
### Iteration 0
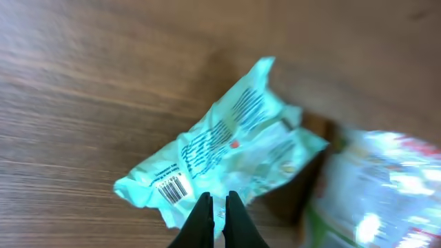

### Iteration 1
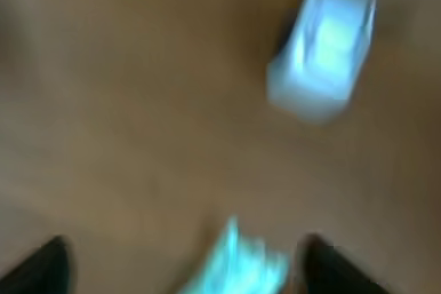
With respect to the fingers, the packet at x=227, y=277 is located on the right.
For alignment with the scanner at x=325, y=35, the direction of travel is right.
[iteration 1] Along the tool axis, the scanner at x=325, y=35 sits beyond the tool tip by 14.2 in.
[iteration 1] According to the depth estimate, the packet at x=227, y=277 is 15.7 in from the camera.
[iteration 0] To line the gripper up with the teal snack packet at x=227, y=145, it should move 0.2 in to the right and 0.1 in up.
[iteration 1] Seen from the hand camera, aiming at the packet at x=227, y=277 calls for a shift down.
